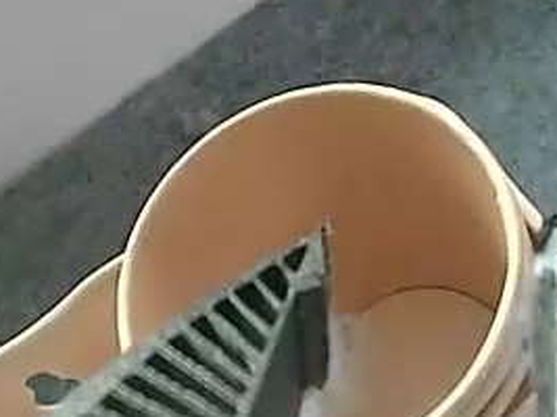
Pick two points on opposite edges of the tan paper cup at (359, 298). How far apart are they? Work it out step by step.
Actual size ≈ 7.2 cm
Edges: (199, 142), (480, 416)
Apparent size = √((480 − 199)² + (416 − 142)²) = 392 px
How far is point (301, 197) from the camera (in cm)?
20.3
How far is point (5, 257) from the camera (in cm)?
41.1
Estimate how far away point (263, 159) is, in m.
0.191
